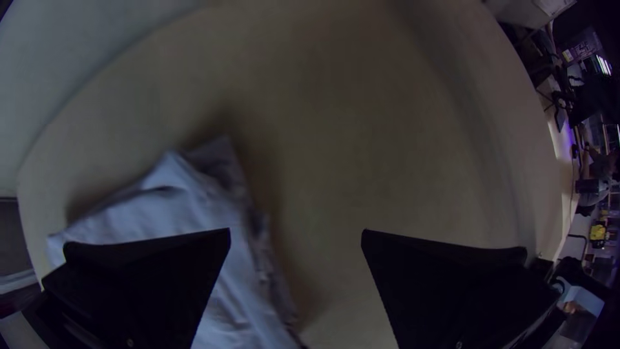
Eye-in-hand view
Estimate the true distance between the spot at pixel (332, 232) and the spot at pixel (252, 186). Looks like 9.0 centimeters.
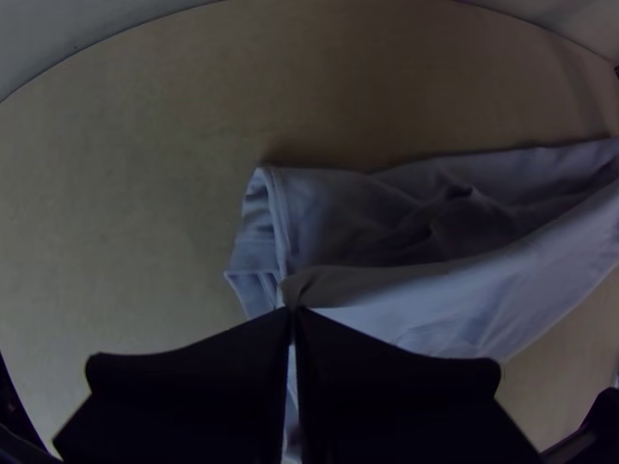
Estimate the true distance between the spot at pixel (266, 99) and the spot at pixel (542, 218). Looks like 27.8 centimeters.
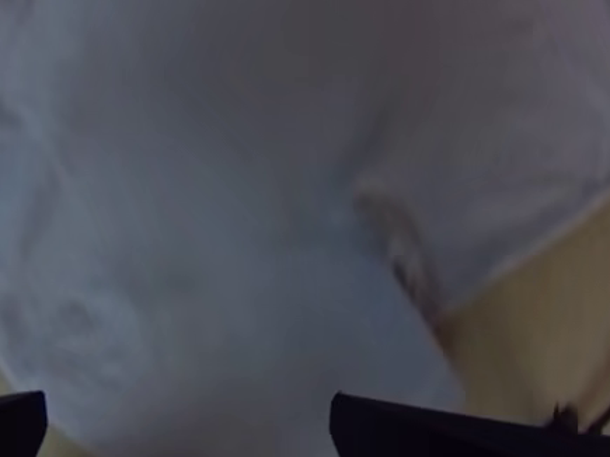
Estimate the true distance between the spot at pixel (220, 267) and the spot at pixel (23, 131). Looks like 10.7 centimeters.
